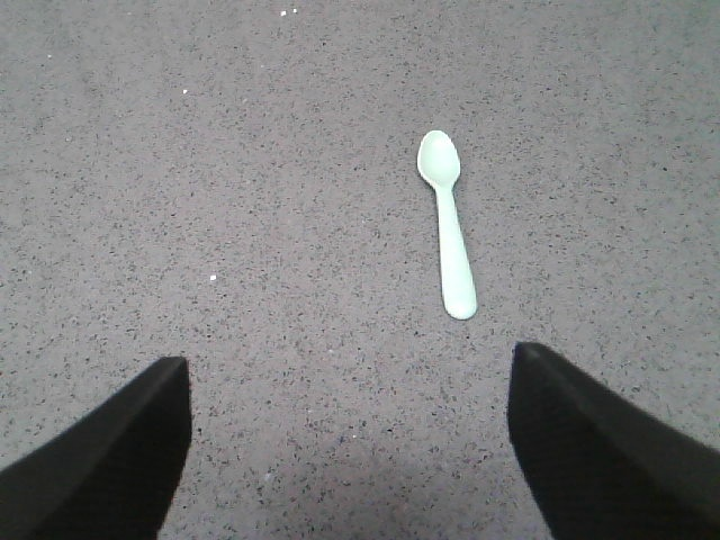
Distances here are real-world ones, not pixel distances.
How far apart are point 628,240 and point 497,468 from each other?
0.195 m

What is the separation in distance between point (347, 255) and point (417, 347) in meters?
0.083

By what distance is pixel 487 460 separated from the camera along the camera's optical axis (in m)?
0.324

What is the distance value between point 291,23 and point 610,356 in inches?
15.76

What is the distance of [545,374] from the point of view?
102mm

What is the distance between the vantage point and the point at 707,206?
421 mm

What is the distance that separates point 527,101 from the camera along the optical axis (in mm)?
480

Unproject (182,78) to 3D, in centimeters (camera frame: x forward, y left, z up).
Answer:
(49.4, 14.5, 14.7)

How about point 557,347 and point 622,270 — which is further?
point 622,270

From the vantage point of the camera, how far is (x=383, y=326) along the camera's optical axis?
368mm

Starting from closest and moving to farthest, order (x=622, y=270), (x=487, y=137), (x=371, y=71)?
(x=622, y=270), (x=487, y=137), (x=371, y=71)

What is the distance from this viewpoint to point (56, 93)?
19.01 inches

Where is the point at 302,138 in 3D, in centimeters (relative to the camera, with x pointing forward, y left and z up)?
(45.6, 3.7, 8.7)

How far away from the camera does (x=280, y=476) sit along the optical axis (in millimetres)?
319

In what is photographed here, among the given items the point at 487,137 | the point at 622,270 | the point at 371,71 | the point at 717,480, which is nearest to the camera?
the point at 717,480

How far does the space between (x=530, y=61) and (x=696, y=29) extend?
0.570ft

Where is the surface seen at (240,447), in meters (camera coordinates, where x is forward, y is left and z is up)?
(0.328, 0.063, -0.119)

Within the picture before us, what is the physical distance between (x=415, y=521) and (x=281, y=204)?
0.232 meters

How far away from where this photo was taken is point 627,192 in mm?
427

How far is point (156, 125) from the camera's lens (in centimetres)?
46.3

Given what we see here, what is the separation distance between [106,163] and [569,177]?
363 millimetres

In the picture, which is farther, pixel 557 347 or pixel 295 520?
pixel 557 347

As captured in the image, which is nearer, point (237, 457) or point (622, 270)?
point (237, 457)
